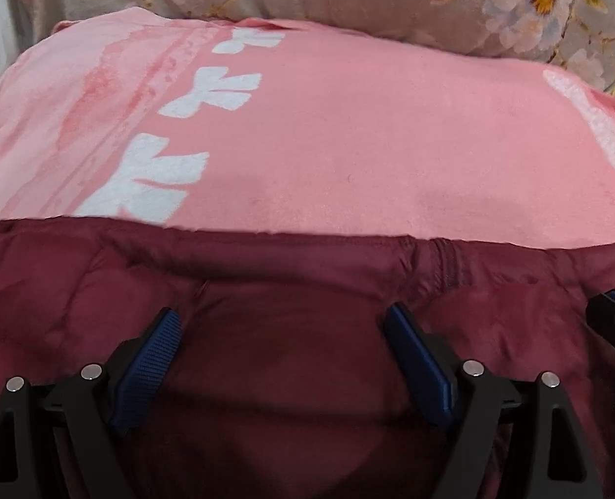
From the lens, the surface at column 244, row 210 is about 7 in away.
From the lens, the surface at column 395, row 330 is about 4 in away.
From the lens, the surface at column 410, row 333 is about 4 in away.
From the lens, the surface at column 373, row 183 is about 8 in away.
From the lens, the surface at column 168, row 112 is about 10 in away.
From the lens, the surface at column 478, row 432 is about 2 in away.
